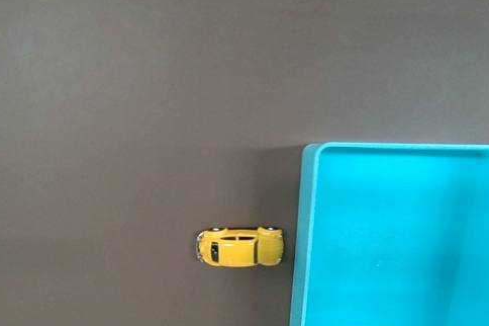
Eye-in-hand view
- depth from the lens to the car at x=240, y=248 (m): 0.47
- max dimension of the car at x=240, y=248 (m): 0.11
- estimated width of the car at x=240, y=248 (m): 0.05
